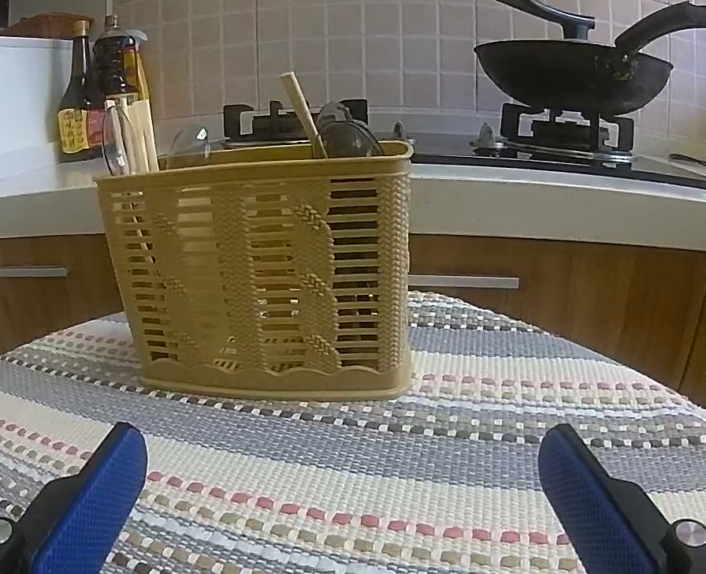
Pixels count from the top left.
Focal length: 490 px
(1) Measure how far the surface at x=32, y=72 and the surface at x=363, y=70 are from each other. Use millimeters. A rough figure will do. Number only.
Solution: 655
(2) From the camera, how far is the surface at x=81, y=359? Use millimeters. A rough figure will do. Number only.
Solution: 346
(3) Which is more close to camera, the surface at x=632, y=285 or the surface at x=32, y=72?
Solution: surface at x=632, y=285
(4) Let me know the depth of the surface at x=105, y=369. Use millimeters. A rough figure will do. Number only.
Solution: 332
(5) how far apart the surface at x=183, y=408 and the surface at x=172, y=357
Use millimeters. A rough figure will do. Number only.
Solution: 35
(6) What's the range from the camera to the surface at x=363, y=70? Use millimeters. A rough figure will do. Number only.
Solution: 922
(7) From where this photo was taken, how far away is the surface at x=172, y=357? Use millimeters. A rough figure will do. Number only.
Solution: 302
